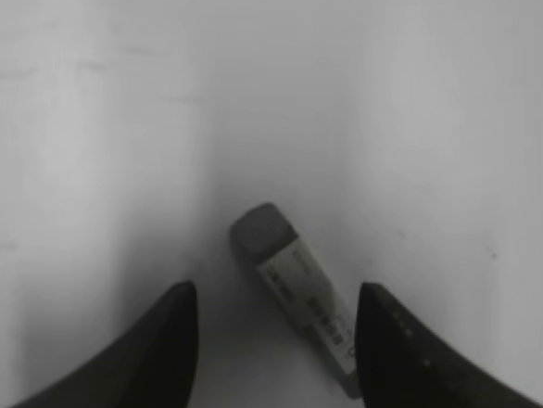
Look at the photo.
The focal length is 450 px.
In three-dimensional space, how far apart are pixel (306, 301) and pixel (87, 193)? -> 0.069 m.
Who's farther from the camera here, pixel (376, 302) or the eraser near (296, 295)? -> The eraser near (296, 295).
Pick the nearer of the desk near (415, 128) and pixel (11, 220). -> Pixel (11, 220).
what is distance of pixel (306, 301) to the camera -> 0.133 m.
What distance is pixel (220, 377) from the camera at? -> 0.144 m.
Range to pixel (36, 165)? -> 0.123 m.
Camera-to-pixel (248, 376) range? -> 0.146 m.
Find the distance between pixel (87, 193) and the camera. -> 0.128 m.
